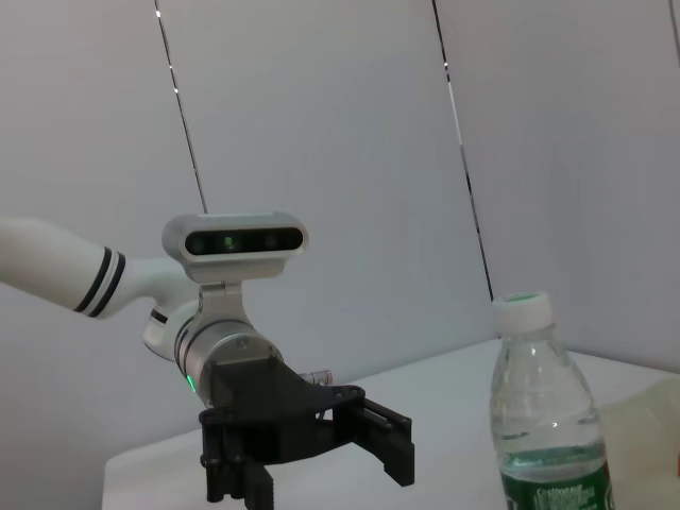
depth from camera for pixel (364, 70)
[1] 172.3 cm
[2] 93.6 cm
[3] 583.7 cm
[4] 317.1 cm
[2]
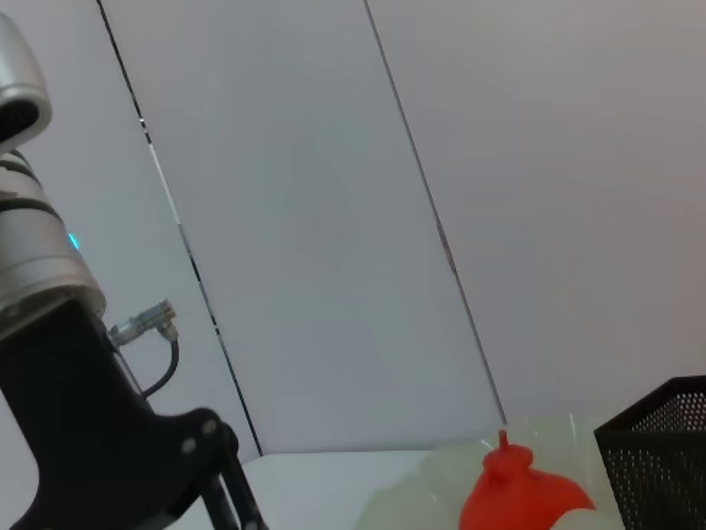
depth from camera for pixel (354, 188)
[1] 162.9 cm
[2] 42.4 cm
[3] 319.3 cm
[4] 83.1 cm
[4]
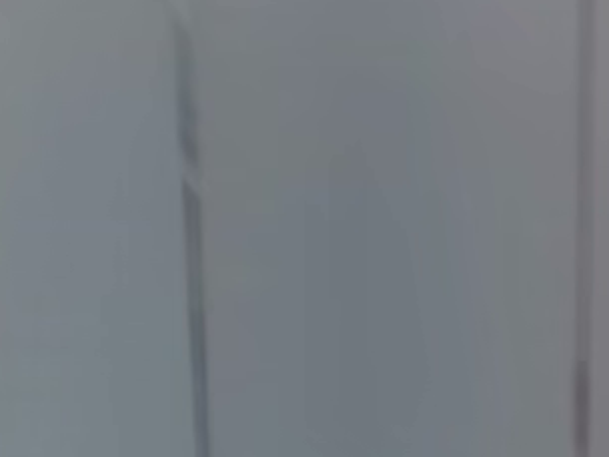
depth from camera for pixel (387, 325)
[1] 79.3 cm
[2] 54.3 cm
[1]
